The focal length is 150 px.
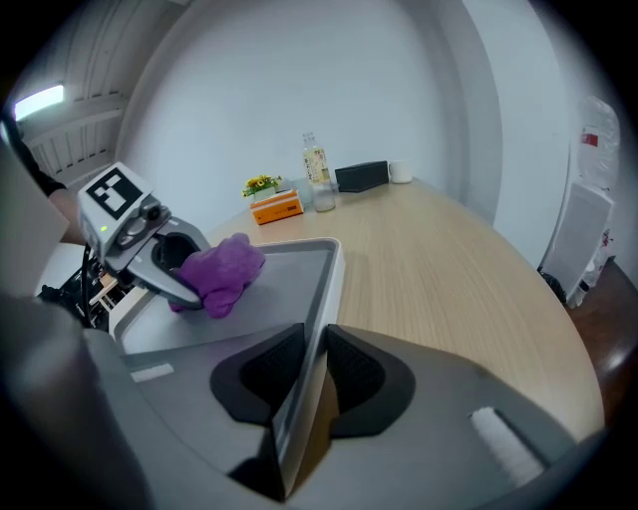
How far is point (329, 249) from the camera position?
20.2 centimetres

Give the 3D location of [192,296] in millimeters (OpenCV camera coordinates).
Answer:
(-142, 49, 136)

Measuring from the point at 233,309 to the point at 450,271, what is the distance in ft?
0.821

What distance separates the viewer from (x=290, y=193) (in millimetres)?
421

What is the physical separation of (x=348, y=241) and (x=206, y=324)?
235mm

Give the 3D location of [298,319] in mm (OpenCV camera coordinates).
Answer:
(-19, 63, 135)

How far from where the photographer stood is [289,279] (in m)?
0.177

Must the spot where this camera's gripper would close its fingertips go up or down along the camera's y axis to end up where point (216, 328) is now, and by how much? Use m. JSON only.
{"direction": "down", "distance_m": 0.031}

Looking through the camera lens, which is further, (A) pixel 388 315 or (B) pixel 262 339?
(A) pixel 388 315

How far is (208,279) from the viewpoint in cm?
13.5

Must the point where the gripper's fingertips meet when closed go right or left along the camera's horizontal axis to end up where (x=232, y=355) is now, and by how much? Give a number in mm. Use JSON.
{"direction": "left", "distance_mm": 33}

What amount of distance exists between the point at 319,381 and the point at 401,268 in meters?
0.146

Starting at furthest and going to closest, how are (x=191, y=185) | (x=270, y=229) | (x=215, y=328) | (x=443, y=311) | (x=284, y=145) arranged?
(x=191, y=185) → (x=284, y=145) → (x=270, y=229) → (x=215, y=328) → (x=443, y=311)

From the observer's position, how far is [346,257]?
0.215 m

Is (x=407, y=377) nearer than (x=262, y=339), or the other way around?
(x=407, y=377)

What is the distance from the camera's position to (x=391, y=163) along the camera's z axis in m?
0.537

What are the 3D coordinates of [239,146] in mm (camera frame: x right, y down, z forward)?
(-516, -688, 794)

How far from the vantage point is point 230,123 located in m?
0.711

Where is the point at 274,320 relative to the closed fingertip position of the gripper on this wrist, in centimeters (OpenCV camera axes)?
(-3.7, 1.3, 3.0)

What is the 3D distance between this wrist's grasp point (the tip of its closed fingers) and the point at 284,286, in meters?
0.071

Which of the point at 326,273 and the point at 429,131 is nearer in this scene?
the point at 326,273

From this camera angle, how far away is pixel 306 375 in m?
0.086

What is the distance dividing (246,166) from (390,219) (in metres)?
0.983

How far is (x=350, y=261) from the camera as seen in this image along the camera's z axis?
20.5 cm

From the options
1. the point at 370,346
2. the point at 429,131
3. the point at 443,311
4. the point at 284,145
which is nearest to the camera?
the point at 370,346

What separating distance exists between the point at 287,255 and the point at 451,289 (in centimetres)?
20.9

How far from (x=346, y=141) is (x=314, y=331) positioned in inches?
32.90
